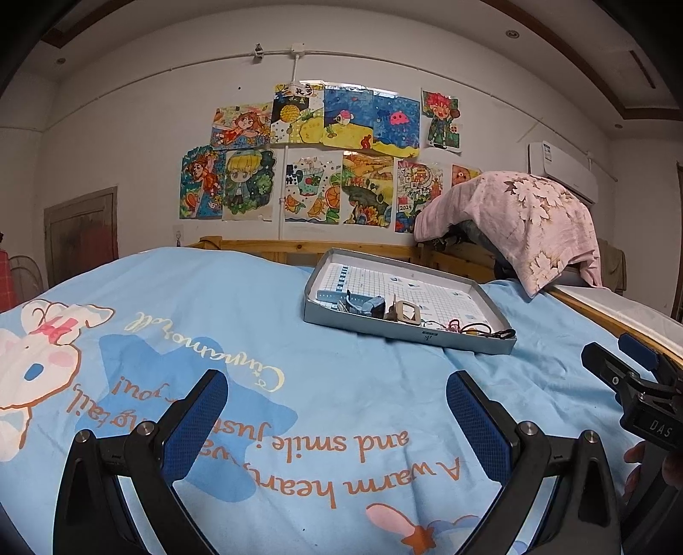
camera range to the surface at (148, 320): 23.7 centimetres.
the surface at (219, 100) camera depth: 95.8 centimetres.
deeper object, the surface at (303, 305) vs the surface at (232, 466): The surface at (303, 305).
